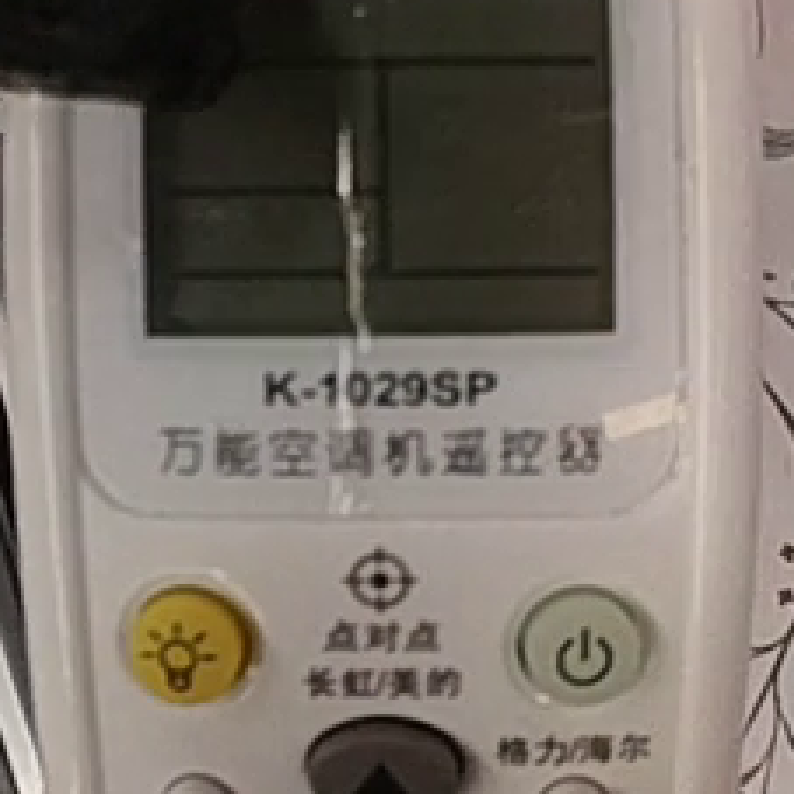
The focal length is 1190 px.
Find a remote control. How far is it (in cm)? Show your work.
Position in the image: (390, 327)
Edges: (15, 417), (757, 417)
Apparent size = 757 − 15 = 742 px
True size ≈ 4.7 cm
Distance = focal length × true size / apparent size = 1190 × 4.7 / 742 = 7.5 cm
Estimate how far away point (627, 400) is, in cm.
7.1
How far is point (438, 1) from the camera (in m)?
0.071
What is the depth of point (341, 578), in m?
0.071
